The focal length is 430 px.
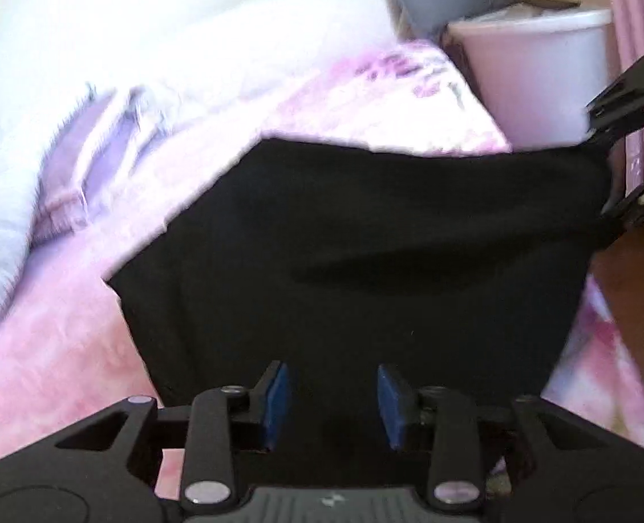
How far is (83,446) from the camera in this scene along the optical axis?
73 mm

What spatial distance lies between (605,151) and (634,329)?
0.631 meters

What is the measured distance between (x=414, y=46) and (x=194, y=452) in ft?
2.939

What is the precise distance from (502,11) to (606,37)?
27.9cm

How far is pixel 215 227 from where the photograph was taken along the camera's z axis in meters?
0.326

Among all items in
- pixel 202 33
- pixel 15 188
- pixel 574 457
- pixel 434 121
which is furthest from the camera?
pixel 202 33

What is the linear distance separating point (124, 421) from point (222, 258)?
216 millimetres

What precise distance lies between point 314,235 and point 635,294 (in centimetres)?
78.2

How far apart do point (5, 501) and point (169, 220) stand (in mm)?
335

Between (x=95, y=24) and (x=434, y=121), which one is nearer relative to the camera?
(x=434, y=121)

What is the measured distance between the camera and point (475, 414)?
84mm

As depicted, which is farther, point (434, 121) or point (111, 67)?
point (111, 67)

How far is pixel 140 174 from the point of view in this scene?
2.978ft

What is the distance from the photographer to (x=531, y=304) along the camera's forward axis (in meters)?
0.195

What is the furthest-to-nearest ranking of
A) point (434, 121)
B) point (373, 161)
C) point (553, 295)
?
point (434, 121)
point (373, 161)
point (553, 295)

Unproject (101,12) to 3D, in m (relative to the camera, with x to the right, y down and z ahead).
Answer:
(-0.707, -0.799, 1.043)

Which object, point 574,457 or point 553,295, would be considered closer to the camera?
point 574,457

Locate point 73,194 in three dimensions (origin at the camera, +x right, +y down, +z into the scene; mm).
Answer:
(-498, -139, 735)

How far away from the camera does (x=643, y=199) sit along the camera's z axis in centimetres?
18.5

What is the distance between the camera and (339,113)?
636 mm

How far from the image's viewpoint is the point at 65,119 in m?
0.846

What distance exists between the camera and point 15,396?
405mm

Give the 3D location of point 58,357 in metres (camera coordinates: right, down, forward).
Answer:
(-0.316, 0.111, 0.424)
